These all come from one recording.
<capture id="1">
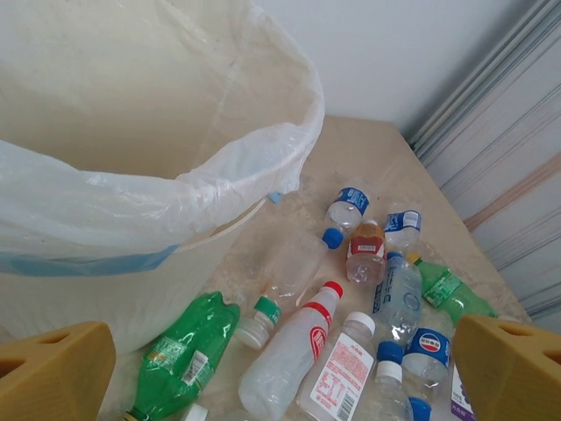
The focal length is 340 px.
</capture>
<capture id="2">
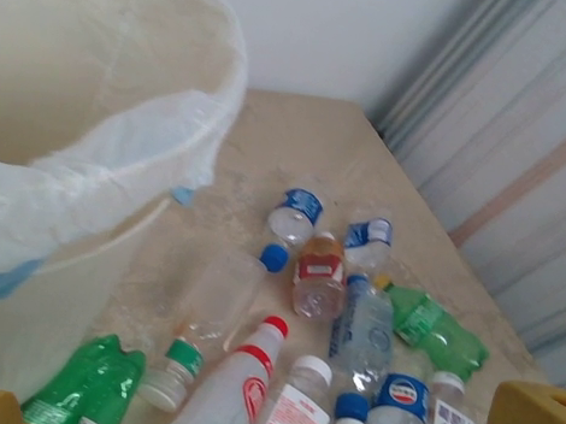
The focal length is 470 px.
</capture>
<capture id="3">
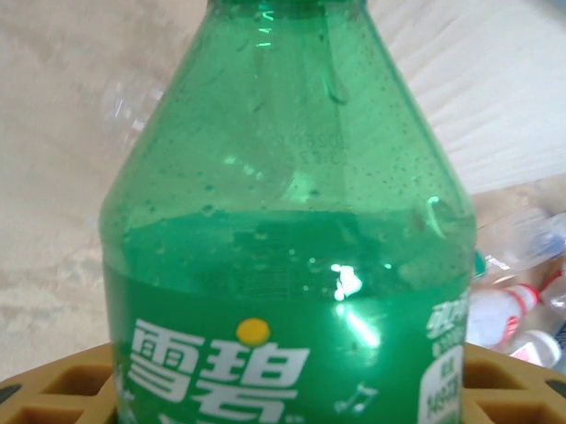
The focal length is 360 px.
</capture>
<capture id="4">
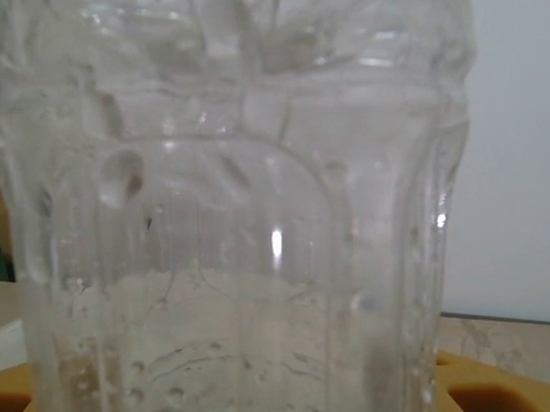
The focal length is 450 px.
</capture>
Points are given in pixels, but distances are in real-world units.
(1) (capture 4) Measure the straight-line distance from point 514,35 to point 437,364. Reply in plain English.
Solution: ~39.2 cm
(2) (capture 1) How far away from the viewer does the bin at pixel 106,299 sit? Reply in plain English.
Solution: Approximately 21.5 cm.
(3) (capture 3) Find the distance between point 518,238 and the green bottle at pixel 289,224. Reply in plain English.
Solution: Best guess: 47.7 cm.
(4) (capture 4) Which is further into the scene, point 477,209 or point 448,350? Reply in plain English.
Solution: The more distant is point 448,350.
